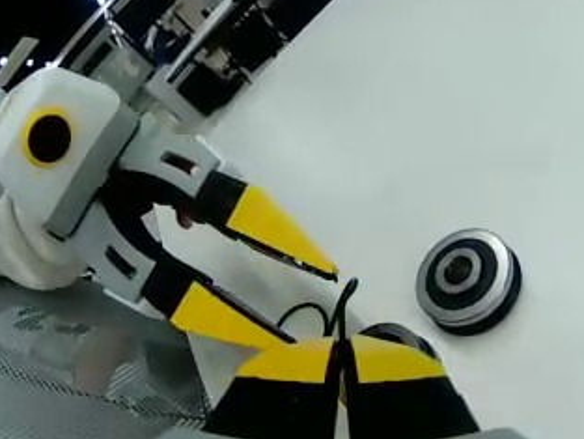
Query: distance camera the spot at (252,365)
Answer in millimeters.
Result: 91
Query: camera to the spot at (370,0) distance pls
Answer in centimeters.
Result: 46.1
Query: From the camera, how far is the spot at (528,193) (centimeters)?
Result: 15.8
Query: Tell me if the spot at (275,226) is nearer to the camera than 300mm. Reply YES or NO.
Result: YES
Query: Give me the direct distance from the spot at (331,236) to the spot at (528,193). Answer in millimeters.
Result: 124
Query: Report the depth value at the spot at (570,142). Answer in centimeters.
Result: 15.2
